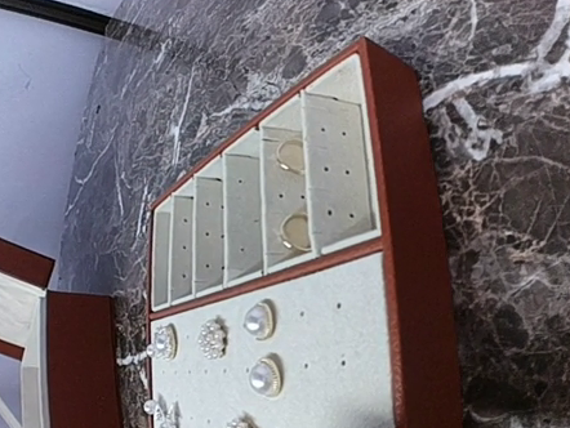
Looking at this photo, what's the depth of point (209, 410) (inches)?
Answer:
5.8 in.
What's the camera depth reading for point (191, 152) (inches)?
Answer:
10.1 in.
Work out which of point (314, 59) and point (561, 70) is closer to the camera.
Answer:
Point (561, 70).
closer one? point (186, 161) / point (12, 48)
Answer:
Point (186, 161).
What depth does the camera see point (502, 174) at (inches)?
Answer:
4.0 in.
